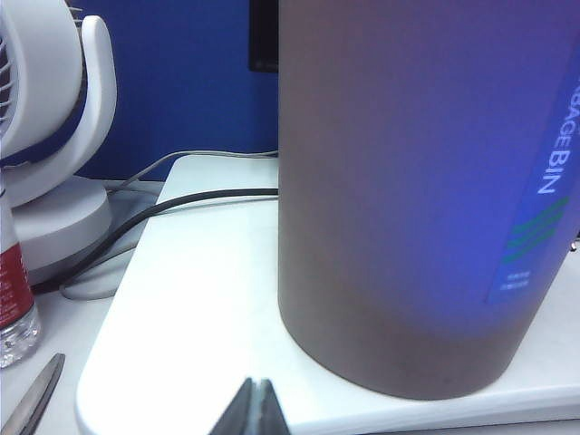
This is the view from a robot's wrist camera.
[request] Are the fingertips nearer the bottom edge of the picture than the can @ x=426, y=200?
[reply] yes
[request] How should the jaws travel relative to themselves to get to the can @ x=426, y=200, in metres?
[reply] right by 0.062, then up by 0.002, then forward by 0.090
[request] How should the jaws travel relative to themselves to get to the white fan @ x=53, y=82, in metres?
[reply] left by 0.190, then up by 0.015, then forward by 0.277
